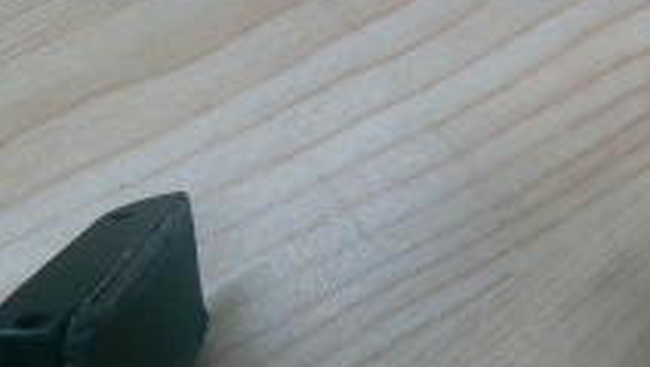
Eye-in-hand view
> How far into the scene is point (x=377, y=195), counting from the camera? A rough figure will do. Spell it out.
four inches
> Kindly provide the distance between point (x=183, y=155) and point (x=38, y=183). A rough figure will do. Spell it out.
one inch
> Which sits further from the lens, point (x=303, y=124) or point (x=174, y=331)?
point (x=303, y=124)
